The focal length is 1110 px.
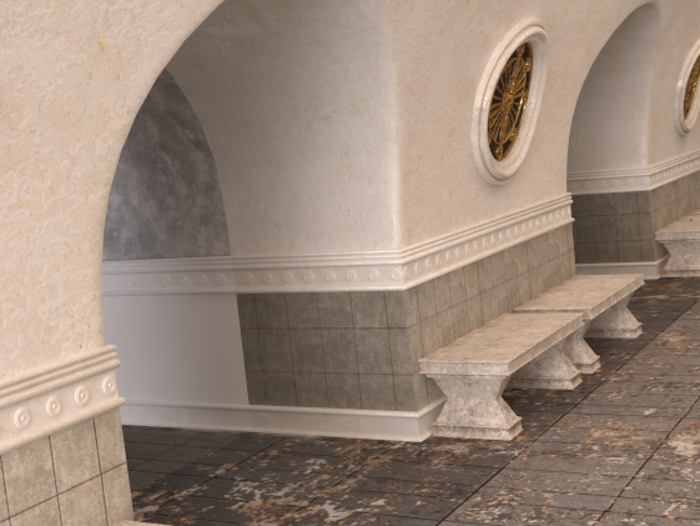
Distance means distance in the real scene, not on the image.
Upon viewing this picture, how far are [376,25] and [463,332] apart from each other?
96.8 inches

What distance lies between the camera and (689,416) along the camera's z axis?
6971 mm

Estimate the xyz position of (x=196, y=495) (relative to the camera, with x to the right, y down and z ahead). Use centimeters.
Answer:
(-89, 135, 643)

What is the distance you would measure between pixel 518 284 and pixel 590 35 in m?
2.30

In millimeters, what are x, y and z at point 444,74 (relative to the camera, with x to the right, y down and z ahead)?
(603, -1201, 7045)

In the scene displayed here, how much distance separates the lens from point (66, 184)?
4.26 metres

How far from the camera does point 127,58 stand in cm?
434

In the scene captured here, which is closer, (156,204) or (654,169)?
(156,204)

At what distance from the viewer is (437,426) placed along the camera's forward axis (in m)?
7.09

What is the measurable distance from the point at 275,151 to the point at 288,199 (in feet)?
1.06

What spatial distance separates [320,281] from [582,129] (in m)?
6.01

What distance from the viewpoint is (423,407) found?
7105mm

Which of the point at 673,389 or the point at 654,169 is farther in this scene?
the point at 654,169

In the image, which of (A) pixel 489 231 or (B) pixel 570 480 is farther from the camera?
(A) pixel 489 231

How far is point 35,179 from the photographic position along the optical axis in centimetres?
410

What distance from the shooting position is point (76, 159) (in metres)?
4.27

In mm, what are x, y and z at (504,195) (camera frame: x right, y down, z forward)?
(1172, -512, 8411)

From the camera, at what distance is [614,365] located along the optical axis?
8.49 metres

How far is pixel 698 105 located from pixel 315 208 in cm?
812

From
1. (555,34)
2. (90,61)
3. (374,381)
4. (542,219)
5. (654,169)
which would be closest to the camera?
(90,61)

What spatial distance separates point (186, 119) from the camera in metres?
7.31

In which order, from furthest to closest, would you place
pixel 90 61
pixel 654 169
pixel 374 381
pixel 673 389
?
pixel 654 169, pixel 673 389, pixel 374 381, pixel 90 61

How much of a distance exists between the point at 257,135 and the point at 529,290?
283 cm
